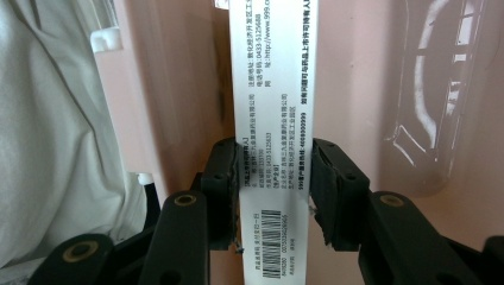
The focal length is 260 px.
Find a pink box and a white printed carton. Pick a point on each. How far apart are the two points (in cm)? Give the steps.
Pink box: at (358, 71), depth ≈ 17.0 cm
White printed carton: at (273, 89), depth ≈ 7.4 cm
Difference in the image plane ≈ 7.2 cm
Depth difference = 17.0 - 7.4 = 9.6 cm
Distance = √(difference in the image plane² + depth difference²) = √(7.2² + 9.6²) = 12.0 cm
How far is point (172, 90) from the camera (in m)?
0.078
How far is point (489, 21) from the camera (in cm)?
15.2
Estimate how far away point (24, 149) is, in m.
0.185
